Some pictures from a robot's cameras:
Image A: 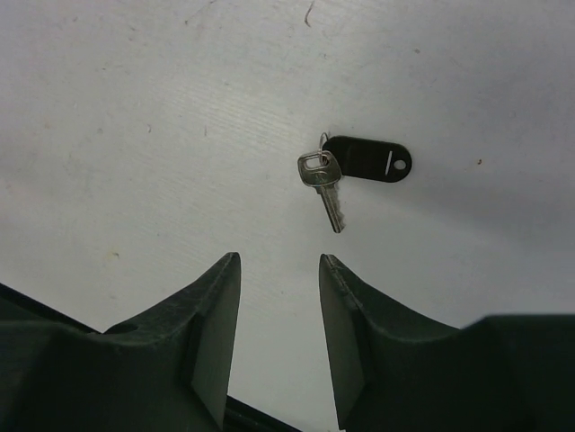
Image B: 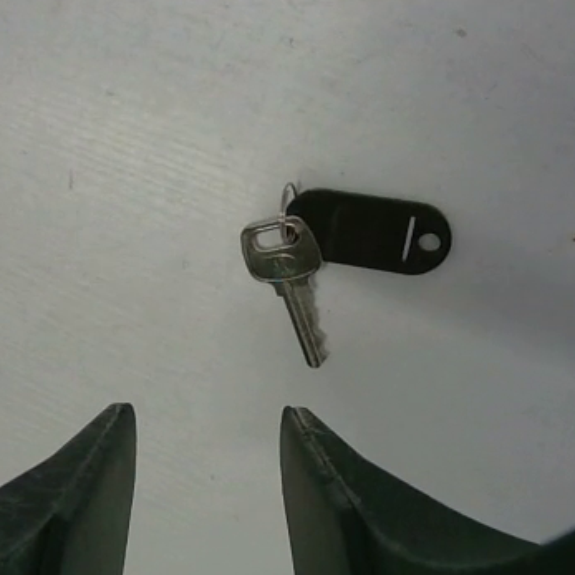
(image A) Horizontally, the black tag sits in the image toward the right.
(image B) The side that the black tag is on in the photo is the right.
